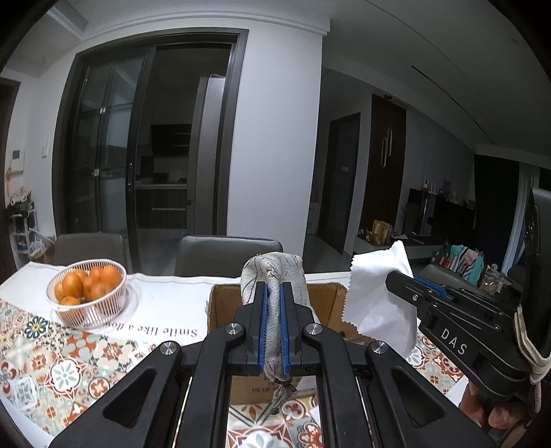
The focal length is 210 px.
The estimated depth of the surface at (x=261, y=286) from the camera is 11.2cm.
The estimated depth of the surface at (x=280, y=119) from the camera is 128.1cm.
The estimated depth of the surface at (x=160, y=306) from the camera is 46.0cm.
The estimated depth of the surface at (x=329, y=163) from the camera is 338.2cm.
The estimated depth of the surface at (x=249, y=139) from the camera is 128.0cm.
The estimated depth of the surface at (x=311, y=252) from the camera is 294.8cm.
